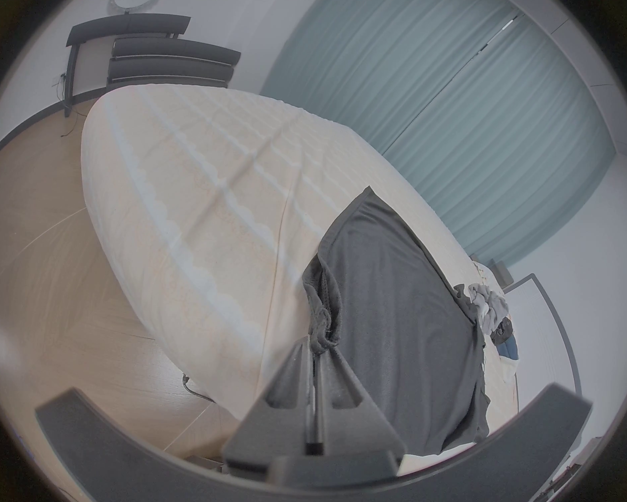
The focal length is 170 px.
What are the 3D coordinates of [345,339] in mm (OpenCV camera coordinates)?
(29, 81, 148)

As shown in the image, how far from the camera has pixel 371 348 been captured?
156 mm

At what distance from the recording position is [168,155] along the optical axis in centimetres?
14.7

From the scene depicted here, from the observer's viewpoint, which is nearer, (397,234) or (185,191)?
(185,191)

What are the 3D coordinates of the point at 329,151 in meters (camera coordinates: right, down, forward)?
(0.045, -0.273, 0.434)

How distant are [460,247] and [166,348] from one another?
1.544 metres

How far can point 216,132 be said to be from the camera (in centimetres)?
21.5

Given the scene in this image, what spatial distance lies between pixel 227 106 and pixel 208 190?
0.977 feet

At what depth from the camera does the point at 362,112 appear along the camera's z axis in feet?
4.227

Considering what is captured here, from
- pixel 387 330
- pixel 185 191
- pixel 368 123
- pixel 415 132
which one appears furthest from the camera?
pixel 368 123

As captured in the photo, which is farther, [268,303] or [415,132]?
[415,132]

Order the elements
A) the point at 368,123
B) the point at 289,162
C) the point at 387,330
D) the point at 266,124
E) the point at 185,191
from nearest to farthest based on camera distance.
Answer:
the point at 185,191 → the point at 387,330 → the point at 289,162 → the point at 266,124 → the point at 368,123

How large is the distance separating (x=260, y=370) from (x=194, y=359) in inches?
1.85

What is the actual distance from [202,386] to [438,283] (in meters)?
0.462

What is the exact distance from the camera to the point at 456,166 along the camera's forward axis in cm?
111.2

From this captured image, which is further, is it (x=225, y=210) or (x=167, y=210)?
(x=225, y=210)

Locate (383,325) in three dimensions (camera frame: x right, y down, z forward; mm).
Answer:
(82, 86, 183)

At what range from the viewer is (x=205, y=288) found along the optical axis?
112 mm

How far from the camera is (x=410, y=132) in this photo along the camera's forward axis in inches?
46.52

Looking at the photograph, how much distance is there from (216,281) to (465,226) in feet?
6.246

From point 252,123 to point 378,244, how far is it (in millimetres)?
339

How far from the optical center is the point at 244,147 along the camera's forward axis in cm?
22.8

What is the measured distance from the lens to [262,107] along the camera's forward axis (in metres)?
0.389
